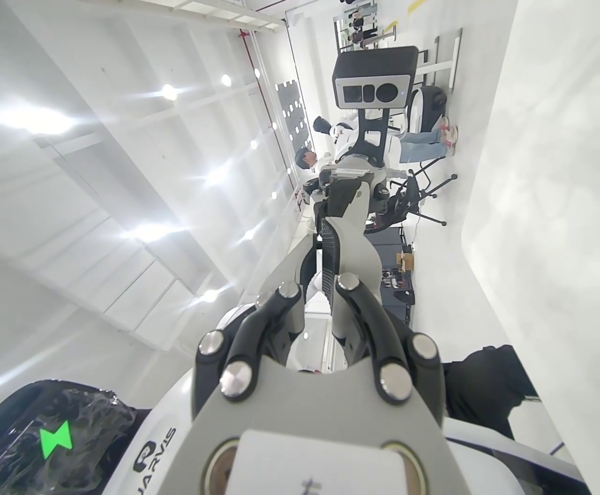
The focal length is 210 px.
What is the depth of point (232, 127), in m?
4.911
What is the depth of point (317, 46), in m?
5.505
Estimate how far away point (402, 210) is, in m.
2.641
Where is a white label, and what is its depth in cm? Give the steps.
Pixel: (272, 463)
Edges: (234, 462), (402, 462)
Size in pixels = 402 - 234 = 168 px
True size ≈ 3.7 cm
Depth = focal length * true size / size in pixels = 210 * 3.7 / 168 = 4.6 cm
